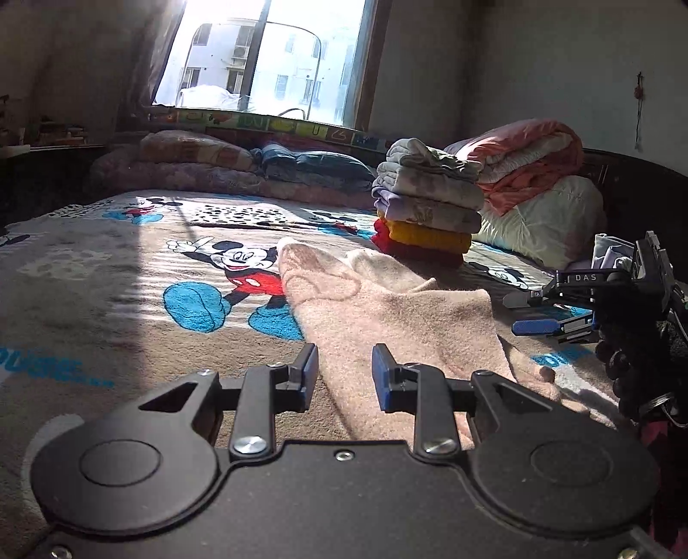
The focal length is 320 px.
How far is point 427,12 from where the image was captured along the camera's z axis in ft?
5.33

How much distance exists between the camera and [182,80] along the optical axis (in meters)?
1.40

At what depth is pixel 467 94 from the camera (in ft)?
6.33

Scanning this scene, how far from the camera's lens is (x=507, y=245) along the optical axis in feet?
3.35

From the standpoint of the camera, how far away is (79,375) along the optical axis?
0.580 feet

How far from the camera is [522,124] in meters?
1.04

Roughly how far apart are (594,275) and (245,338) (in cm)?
33.3

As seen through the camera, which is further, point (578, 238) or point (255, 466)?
point (578, 238)

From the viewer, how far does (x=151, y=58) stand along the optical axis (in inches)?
44.94

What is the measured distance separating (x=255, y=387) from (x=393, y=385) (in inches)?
1.78

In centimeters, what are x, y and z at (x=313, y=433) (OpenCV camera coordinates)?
(-2.2, 10.6, 19.9)

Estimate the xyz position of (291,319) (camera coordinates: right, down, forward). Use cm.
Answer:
(-5.9, 4.6, 34.4)

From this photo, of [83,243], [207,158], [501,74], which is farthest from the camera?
[501,74]

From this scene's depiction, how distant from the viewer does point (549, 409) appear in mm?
64

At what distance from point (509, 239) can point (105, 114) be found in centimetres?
210.0

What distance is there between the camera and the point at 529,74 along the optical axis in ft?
4.59

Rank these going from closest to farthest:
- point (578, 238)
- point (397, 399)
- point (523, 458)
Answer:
point (523, 458), point (397, 399), point (578, 238)

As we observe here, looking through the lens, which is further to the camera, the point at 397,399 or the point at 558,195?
the point at 558,195

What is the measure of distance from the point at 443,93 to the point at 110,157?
6.824 ft

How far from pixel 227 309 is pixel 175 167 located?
116.1cm

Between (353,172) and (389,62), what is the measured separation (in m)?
0.95

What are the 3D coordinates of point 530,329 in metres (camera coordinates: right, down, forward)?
(0.212, 0.060, 0.321)

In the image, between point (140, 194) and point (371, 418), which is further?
point (140, 194)
